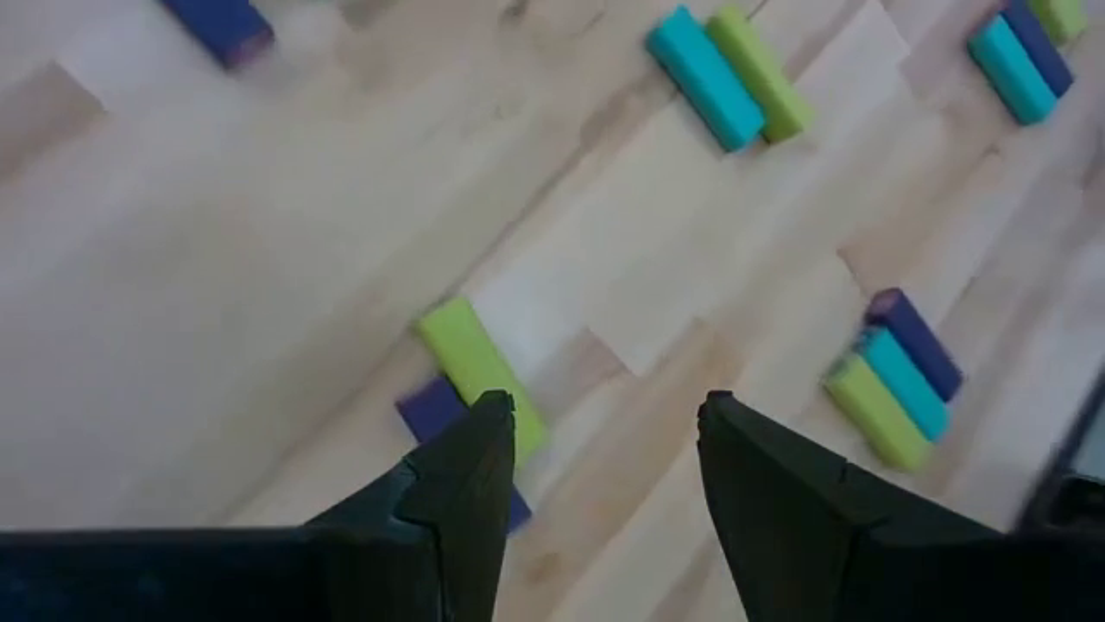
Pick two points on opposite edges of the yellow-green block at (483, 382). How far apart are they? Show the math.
True size ≈ 2.3 cm
Edges: (463, 396), (508, 367)
Size in the image = √((508 - 463)² + (396 - 367)²) = 54 px
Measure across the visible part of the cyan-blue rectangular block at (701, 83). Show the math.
True size ≈ 2.6 cm
Edges: (686, 96), (727, 64)
Size in the image = √((727 - 686)² + (96 - 64)²) = 52 px
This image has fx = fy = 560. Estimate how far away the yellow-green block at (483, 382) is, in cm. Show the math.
Depth = focal length · true size / size in the image = 560 · 2.3 / 54 = 23.9 cm
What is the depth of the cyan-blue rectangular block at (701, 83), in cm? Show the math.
Depth = focal length · true size / size in the image = 560 · 2.6 / 52 = 28.0 cm
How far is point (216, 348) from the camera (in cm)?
22.5
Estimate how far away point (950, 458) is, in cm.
35.5
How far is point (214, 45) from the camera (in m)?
0.21
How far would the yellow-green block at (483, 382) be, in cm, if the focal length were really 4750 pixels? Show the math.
Depth = focal length · true size / size in the image = 4750 · 2.3 / 54 = 202.3 cm
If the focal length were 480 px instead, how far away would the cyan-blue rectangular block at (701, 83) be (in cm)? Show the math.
Depth = focal length · true size / size in the image = 480 · 2.6 / 52 = 24.0 cm
